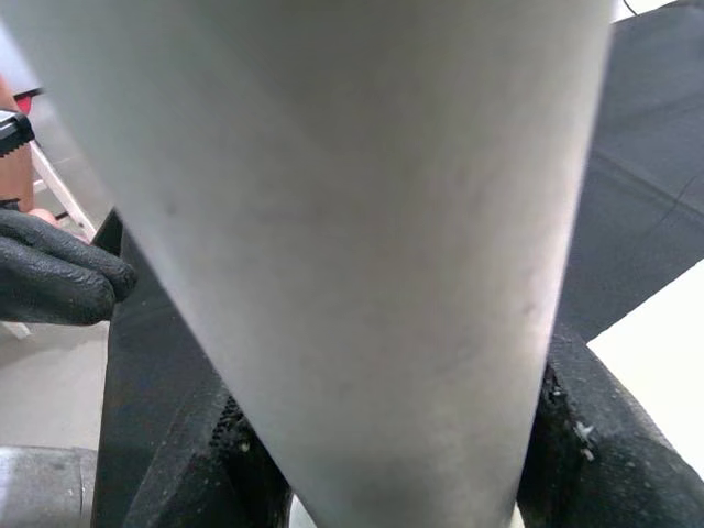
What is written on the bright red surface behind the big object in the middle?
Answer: The surface behind the big object is black, not bright red, and I see no writing on it.
what is distance of the spot at pixel (x=217, y=458) to the camera
[centimetres]
Answer: 6.0 centimetres.
Camera distance of the point near (x=363, y=220)? [centimetres]
Answer: 4.1 centimetres.
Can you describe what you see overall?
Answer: A smooth grey object that narrows towards the bottom fills the middle of my view, between dark, worn gripper parts. Behind it is a black surface, with something bright white at the right. On the left are a black rounded shape like gloved fingers and a pale floor.
Distance of the spot at pixel (x=536, y=198) from the lens? [centimetres]
Answer: 4.4 centimetres.
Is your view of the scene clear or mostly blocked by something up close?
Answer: Mostly blocked
